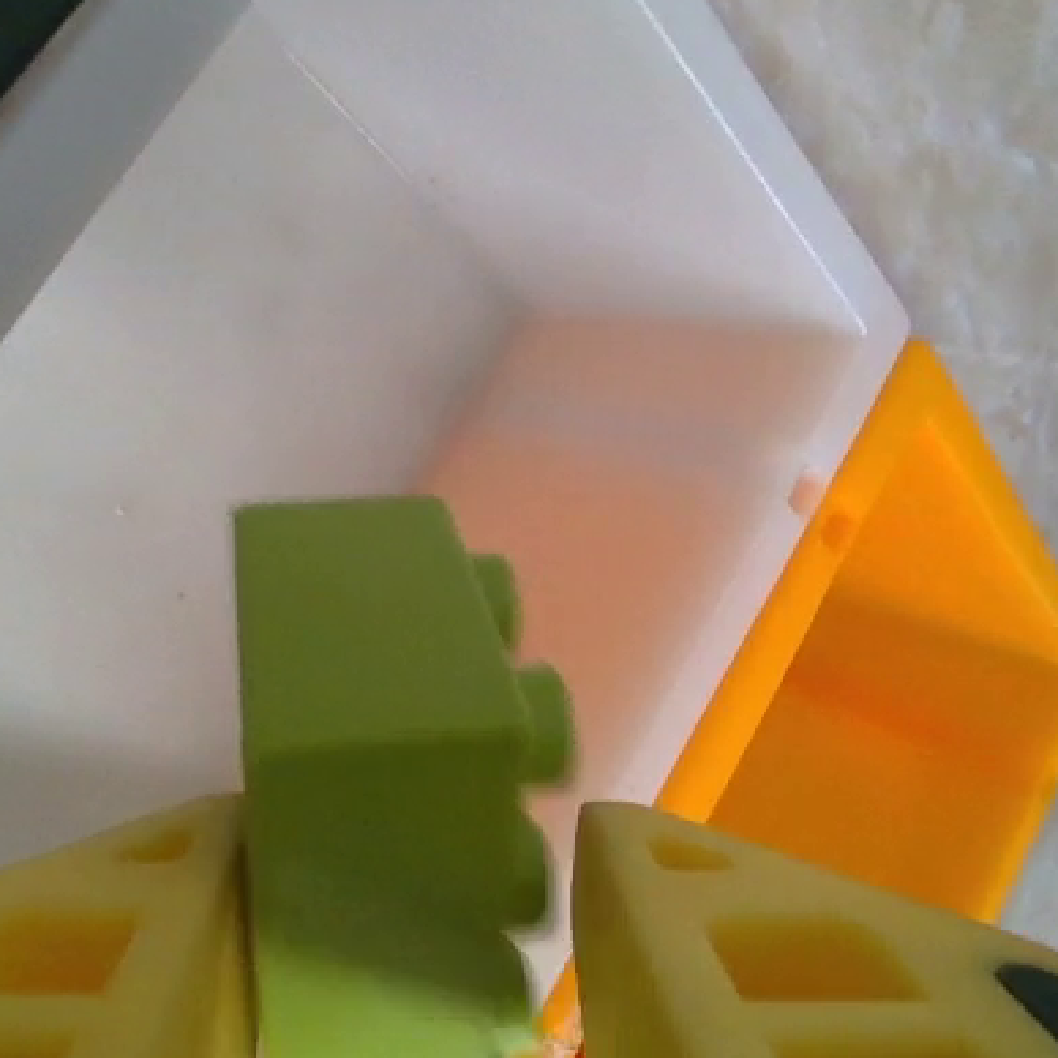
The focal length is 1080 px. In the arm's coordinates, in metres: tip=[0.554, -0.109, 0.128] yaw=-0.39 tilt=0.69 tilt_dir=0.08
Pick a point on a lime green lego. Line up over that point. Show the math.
Lime green lego: pixel (394, 743)
Spot straight below the gripper: (424, 850)
Offset right in the picture ≈ -0.013 m
Offset up in the picture ≈ 0.018 m
Picture right, in the arm's axes = (cos(yaw), sin(yaw)) = (cos(-0.39), sin(-0.39)) = (0.925, -0.380)
Picture up, in the arm's axes = (-sin(yaw), cos(yaw)) = (0.380, 0.925)
Move = offset right × picture right + offset up × picture up = -0.013 × (0.925, -0.380) + 0.018 × (0.380, 0.925) = (-0.005, 0.022) m
Goal = tip + move = (0.554, -0.109) + (-0.005, 0.022) = (0.549, -0.087) m
Distance to move = √((-0.005)² + 0.022²) = 0.023 m
Lined up before the move (within 0.02 m)? 0.023 ≥ 0.02, so no
